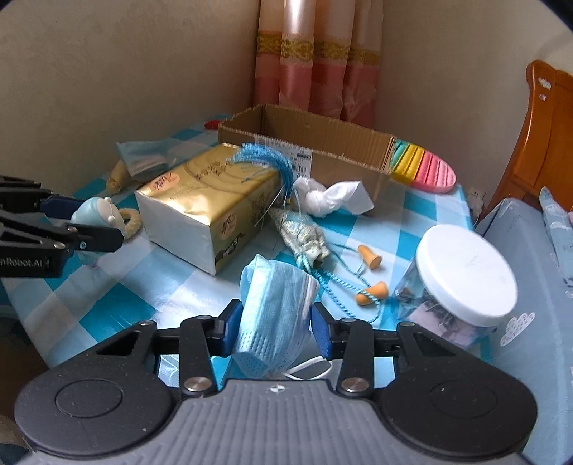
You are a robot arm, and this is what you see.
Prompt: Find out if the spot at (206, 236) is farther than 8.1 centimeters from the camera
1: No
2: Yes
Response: 2

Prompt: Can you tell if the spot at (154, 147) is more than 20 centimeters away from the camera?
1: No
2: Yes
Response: 2

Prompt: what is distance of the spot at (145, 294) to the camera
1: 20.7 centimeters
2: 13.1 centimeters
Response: 1

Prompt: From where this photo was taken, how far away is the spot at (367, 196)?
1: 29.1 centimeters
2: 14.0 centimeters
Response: 1

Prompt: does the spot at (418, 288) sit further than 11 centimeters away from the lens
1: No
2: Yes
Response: 2

